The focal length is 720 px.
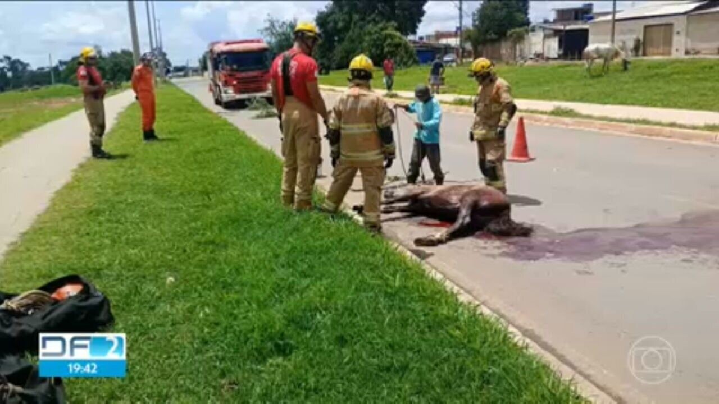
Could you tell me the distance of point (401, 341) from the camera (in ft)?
13.3

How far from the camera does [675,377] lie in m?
3.82

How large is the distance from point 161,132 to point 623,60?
20.5 metres

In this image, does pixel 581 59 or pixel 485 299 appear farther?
pixel 581 59

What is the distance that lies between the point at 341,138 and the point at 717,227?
11.8 ft

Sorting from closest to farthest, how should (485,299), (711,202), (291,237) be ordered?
(485,299)
(291,237)
(711,202)

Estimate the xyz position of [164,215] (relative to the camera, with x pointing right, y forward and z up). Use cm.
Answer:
(-210, 780, -14)

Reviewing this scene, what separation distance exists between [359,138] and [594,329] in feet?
9.62

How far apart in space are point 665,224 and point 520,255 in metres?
1.76

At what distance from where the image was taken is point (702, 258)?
5836mm

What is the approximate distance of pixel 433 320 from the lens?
172 inches

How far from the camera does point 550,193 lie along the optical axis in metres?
8.75

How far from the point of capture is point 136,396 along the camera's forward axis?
141 inches

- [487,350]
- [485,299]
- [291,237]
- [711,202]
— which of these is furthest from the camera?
[711,202]

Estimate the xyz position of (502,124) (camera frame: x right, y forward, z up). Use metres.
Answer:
(1.53, 7.73, 0.82)

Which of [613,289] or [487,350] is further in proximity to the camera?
[613,289]

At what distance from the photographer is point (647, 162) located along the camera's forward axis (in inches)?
428

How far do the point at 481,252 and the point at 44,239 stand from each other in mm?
4101

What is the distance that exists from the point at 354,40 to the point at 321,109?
65.9 m

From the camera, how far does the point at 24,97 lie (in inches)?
2029

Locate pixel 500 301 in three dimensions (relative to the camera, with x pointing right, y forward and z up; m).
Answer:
(0.99, 5.11, -0.70)

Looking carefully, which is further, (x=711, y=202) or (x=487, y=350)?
(x=711, y=202)

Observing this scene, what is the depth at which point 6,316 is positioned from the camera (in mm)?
3982
